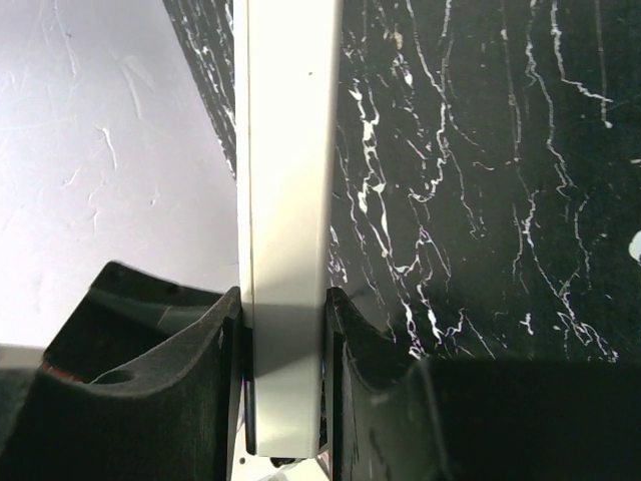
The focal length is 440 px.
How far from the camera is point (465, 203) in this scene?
0.870 feet

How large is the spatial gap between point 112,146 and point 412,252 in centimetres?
46.4

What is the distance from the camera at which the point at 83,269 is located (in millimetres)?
619

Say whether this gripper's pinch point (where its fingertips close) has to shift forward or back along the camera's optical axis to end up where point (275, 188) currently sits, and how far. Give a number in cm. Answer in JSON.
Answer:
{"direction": "back", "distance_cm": 3.6}

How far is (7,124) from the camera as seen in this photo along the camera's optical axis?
20.86 inches

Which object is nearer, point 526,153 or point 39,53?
point 526,153

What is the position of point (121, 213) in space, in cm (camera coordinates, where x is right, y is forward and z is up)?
(-29.1, 62.5, 3.9)

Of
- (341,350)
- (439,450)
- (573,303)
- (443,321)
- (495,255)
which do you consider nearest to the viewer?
(439,450)

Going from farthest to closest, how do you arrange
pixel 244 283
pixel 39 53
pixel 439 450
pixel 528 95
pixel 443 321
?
pixel 39 53
pixel 443 321
pixel 528 95
pixel 244 283
pixel 439 450

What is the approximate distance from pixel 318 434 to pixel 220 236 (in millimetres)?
600

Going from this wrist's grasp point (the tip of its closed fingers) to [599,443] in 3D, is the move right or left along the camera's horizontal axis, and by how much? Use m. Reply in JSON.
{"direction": "right", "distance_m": 0.032}

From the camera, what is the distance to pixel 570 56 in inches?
6.88

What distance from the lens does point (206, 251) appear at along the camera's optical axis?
2.315ft

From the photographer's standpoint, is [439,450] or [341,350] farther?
[341,350]

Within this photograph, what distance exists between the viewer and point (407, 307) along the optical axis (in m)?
0.390

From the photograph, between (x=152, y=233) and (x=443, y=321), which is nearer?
(x=443, y=321)

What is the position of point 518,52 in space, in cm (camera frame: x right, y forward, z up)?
(8.6, 19.2, 8.2)

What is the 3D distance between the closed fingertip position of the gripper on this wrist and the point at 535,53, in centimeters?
14.7

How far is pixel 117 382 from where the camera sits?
7.0 cm

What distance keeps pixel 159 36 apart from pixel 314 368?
59.9cm

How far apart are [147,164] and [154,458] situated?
625mm

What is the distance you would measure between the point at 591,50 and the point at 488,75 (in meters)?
0.049

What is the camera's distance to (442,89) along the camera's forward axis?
0.782ft

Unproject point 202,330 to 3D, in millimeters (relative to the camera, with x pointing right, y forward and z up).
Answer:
(-28, 102, -21)

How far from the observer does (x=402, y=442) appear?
0.169 feet

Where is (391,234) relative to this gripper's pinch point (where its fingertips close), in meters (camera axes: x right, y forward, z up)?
(0.069, 0.208, 0.024)

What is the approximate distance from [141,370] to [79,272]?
0.628 m
